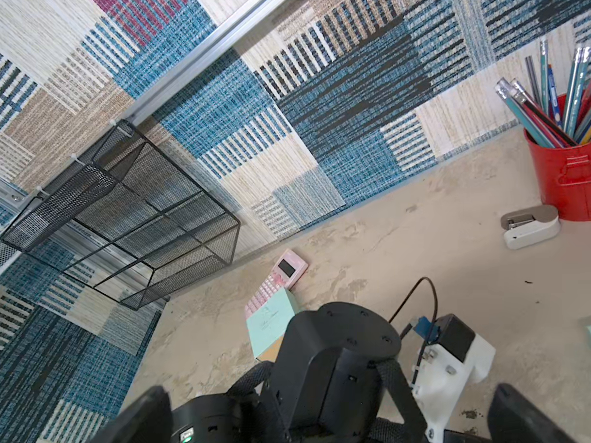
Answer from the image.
how far is point (583,409) from point (556,324) in real life
I need it in cm. Format: JSON Answer: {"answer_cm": 8.3}
distance from camera to point (583,409), in cm? Format: JSON Answer: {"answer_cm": 27.7}
Can you tell me whether point (508,418) or point (381,65) is closer to the camera? Format: JSON Answer: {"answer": "point (508,418)"}
Checking: how far is point (198,68) from my camera right now, in cm? Format: JSON Answer: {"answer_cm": 56.1}
Estimate depth: point (589,344). I need it in cm. Format: JSON Answer: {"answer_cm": 29.0}
Please give distance of point (571,207) from point (508,418). I need it in cm. Format: JSON Answer: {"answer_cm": 41.4}
